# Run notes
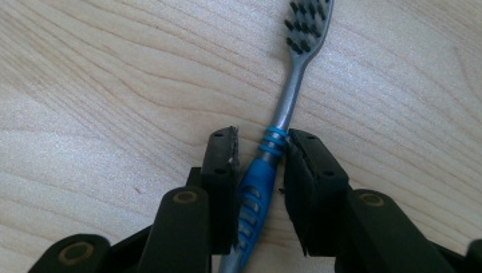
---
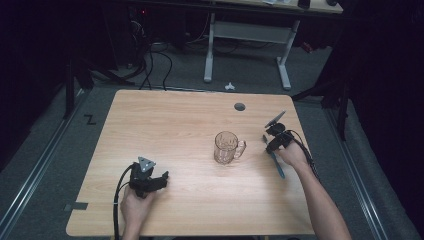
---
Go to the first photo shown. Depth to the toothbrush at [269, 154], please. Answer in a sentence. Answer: The depth is 9.0 cm.
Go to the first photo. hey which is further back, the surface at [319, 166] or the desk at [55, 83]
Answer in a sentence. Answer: The more distant is the desk at [55, 83].
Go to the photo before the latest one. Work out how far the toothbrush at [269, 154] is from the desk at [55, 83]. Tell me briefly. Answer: Estimated: 8.3 cm.
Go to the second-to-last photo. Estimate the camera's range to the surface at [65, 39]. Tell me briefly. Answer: Roughly 10.6 cm.
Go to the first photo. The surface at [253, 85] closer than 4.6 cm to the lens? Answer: no
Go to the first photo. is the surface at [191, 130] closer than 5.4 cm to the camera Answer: no
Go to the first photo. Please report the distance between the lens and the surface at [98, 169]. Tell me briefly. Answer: 11.0 cm from the camera.
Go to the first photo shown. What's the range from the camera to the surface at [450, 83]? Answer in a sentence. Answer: The depth is 11.2 cm.
